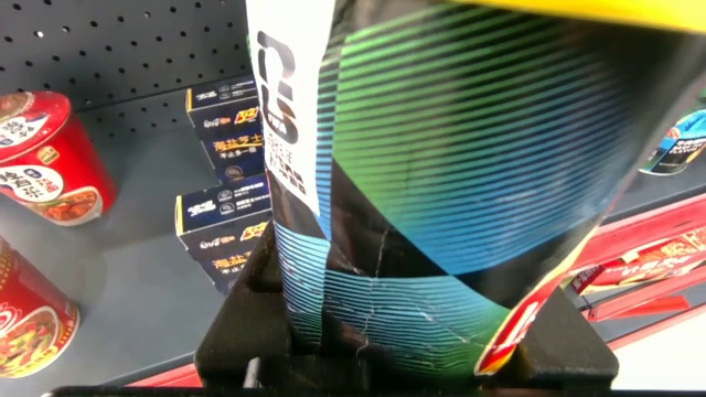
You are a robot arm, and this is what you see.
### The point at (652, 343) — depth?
Around 42.5in

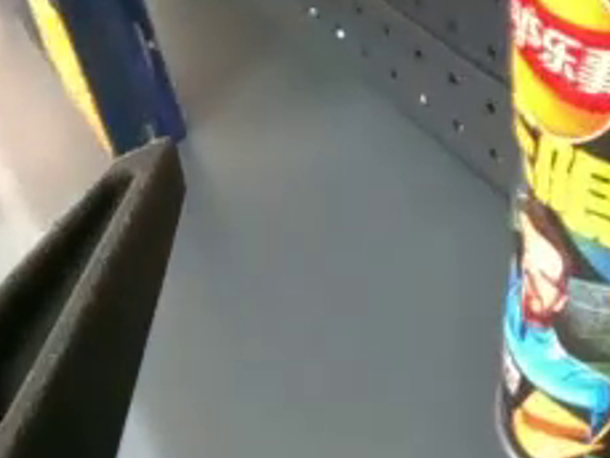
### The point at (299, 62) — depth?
Around 18.4in

